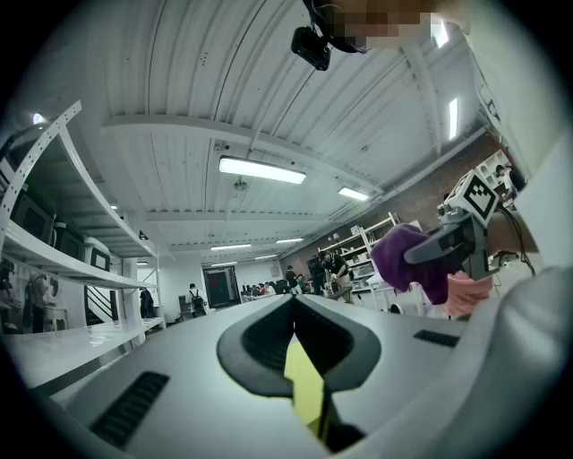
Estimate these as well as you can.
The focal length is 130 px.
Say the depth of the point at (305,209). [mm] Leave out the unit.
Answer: 3885
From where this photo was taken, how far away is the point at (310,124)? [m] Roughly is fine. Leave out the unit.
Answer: 1.51
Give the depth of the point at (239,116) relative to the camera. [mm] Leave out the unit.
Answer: 1191
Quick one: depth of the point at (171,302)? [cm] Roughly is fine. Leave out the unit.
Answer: 353
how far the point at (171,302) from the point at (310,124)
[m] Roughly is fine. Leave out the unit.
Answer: 6.29
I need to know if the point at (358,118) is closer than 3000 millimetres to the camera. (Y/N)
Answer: Y
